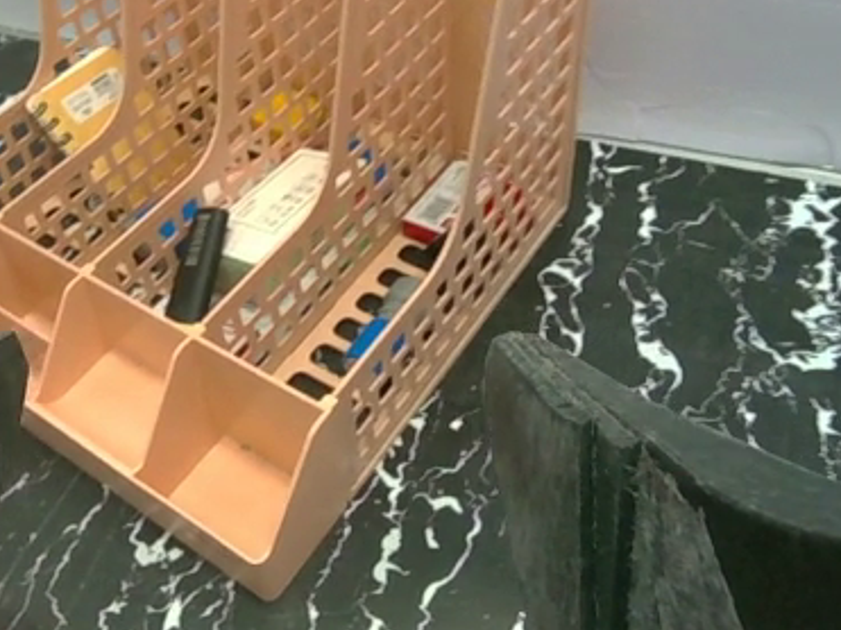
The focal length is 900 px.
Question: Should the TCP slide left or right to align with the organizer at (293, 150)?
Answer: Right

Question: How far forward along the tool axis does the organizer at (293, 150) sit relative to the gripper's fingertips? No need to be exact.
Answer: 0.34 m

